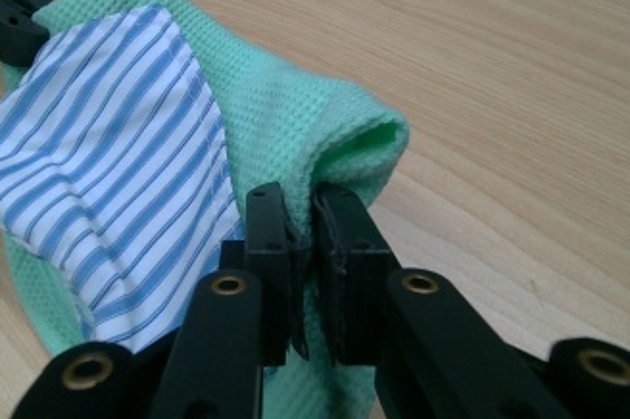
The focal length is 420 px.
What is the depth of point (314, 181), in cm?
10.7
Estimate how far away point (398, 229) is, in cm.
16.7
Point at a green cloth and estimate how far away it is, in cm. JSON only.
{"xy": [315, 133], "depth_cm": 10.1}
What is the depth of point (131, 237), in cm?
11.9
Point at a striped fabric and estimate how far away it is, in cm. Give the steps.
Location: (89, 166)
Edge pixels: (40, 255), (208, 89)
Span in the image = sqrt((208 - 40)**2 + (255 - 89)**2) = 236 px
Physical span ~ 7.0 cm
Depth = focal length * physical span / span in the image = 420 * 7.0 / 236 = 12.5 cm
